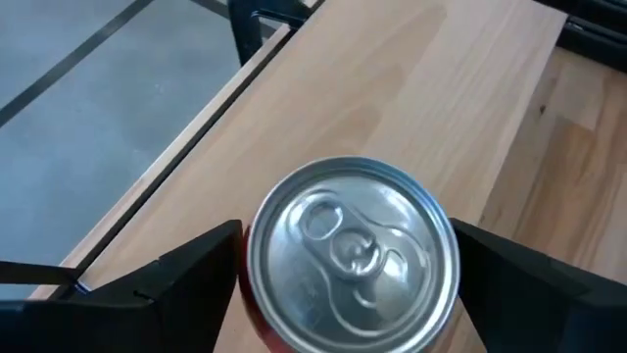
Do you know how far the fingertips are from the can in centimeters? Digits only. -> 3.1
